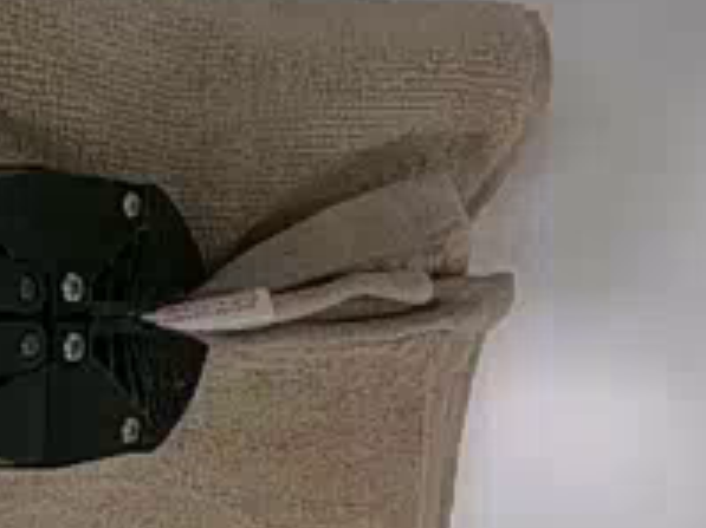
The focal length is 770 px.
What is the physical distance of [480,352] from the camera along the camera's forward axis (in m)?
0.300

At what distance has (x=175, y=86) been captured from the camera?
0.700 ft

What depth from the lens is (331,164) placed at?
233mm

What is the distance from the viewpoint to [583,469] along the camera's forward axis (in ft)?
1.110

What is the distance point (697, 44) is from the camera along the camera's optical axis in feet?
0.852

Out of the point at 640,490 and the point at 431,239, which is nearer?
the point at 431,239

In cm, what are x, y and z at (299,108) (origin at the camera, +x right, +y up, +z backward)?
(-1.4, 4.3, -22.2)

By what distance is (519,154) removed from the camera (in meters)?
0.261

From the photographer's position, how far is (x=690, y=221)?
291mm

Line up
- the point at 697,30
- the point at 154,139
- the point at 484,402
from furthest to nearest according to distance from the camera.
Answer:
1. the point at 484,402
2. the point at 697,30
3. the point at 154,139

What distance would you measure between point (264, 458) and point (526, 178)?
0.133m

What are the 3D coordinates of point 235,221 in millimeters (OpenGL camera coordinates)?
(-33, 12, -236)

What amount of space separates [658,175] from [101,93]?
0.628ft

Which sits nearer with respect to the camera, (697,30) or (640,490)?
(697,30)

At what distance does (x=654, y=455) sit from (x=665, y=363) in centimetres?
5.3

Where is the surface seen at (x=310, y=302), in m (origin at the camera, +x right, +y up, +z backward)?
(-0.011, -0.011, -0.221)

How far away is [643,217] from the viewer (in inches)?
11.29

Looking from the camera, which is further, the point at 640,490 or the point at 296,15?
the point at 640,490

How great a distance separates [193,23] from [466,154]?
3.40 inches

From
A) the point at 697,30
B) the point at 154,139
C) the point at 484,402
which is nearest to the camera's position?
the point at 154,139

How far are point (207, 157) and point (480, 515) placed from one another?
0.207 meters

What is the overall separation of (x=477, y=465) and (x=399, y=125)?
0.165m

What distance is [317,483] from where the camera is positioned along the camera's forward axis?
27.0cm
